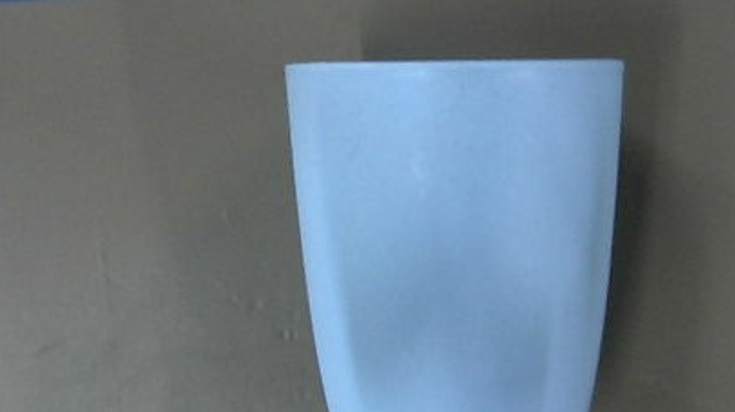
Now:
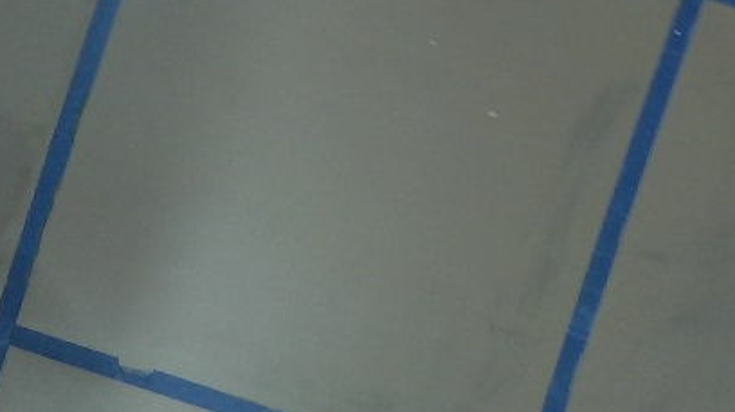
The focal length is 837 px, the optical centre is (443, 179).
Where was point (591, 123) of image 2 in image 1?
out of view
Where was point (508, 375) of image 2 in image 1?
out of view
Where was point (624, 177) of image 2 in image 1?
out of view
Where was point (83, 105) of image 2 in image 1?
out of view
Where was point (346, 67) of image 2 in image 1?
out of view
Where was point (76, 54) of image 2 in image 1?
out of view
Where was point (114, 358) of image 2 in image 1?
out of view
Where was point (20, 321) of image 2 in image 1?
out of view
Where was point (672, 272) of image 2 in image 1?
out of view
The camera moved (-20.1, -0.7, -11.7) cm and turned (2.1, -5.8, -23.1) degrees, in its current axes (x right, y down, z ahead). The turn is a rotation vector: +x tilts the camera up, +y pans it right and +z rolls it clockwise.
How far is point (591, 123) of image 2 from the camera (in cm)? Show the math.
Match in image 1: out of view, so can't triangulate
Depth by eye ≈ 36.0 cm
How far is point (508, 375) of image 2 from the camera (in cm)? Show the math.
Match in image 1: out of view, so can't triangulate
Depth by eye ≈ 36.1 cm
